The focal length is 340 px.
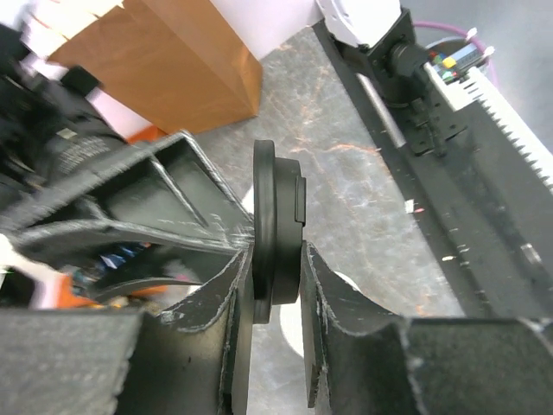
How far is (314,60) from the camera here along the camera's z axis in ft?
1.941

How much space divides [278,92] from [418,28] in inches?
9.64

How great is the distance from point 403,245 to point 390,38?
23.3 centimetres

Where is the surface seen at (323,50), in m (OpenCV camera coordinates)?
(0.074, -0.276, 0.590)

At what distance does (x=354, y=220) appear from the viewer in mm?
455

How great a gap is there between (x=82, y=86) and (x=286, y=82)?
422mm

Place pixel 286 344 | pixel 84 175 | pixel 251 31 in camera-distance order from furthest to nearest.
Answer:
pixel 251 31 → pixel 286 344 → pixel 84 175

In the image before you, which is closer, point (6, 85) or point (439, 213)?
point (6, 85)

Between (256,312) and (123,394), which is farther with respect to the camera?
(256,312)

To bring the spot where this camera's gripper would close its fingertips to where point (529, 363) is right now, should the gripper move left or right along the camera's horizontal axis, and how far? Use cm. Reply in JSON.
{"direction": "right", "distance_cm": 2.4}

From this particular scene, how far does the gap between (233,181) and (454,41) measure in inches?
15.48

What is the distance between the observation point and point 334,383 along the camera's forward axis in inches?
2.46

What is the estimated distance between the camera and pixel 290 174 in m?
0.154

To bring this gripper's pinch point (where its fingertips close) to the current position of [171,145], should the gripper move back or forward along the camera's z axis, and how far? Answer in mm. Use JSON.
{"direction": "forward", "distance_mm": 37}

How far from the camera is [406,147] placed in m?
0.450

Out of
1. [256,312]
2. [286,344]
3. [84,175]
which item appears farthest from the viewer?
[286,344]

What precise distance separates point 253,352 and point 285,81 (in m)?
0.455

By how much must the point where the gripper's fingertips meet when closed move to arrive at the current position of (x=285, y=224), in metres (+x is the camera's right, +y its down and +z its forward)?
(0.003, -0.012, -0.007)

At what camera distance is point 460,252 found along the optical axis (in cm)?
37.6

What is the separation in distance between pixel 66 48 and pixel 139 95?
0.124 m

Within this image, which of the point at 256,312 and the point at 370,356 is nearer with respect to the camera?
the point at 370,356

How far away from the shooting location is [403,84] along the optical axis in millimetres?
414

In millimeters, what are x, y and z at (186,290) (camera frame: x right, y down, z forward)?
(-160, 138, 566)

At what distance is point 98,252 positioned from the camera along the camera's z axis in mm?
218

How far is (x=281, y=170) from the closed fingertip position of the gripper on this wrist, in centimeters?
3.6

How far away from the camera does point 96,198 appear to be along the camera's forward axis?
0.174 metres

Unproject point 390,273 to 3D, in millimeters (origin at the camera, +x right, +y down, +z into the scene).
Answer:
(131, 79, 408)
